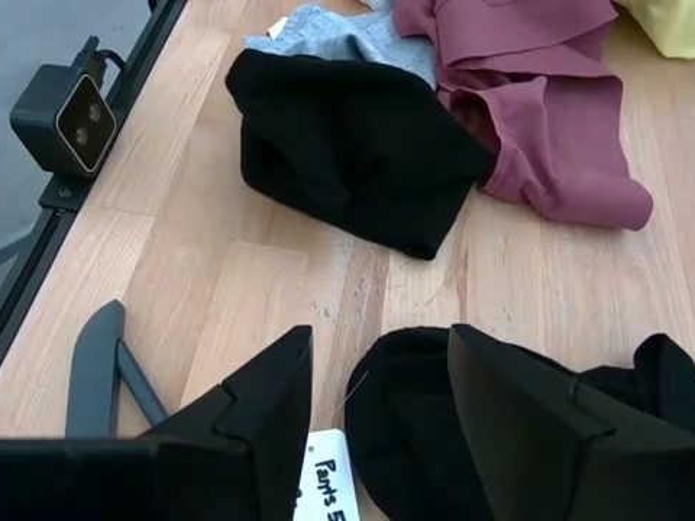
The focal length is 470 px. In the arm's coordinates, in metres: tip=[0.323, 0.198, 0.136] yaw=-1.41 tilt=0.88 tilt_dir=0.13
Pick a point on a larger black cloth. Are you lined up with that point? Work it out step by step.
Larger black cloth: at (411, 420)
Going straight down, the gripper lands at: (346, 431)
Gap right in the image ~ 0.028 m
Gap up in the image ~ 0.003 m
Image right, in the arm's axes = (cos(yaw), sin(yaw)) = (cos(-1.41), sin(-1.41)) = (0.160, -0.987)
Image up, in the arm's axes = (-sin(yaw), cos(yaw)) = (0.987, 0.160)
Move = gap right * image right + gap up * image up = 0.028 * (0.160, -0.987) + 0.003 * (0.987, 0.160) = (0.007, -0.027) m
Goal = tip + move = (0.323, 0.198) + (0.007, -0.027) = (0.330, 0.171) m
Length of the move = sqrt(0.007**2 + (-0.027)**2) = 0.028 m
Lined up (within 0.02 m)? 0.028 >= 0.02, so no
